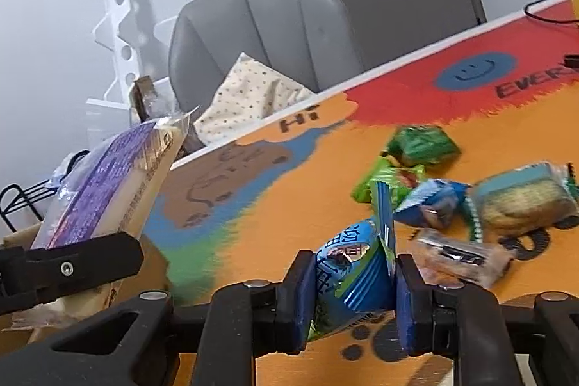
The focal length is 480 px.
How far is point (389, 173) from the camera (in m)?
0.359
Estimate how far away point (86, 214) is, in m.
0.178
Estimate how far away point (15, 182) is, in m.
2.055
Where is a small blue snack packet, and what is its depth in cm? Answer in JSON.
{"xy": [357, 258], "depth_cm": 13.3}
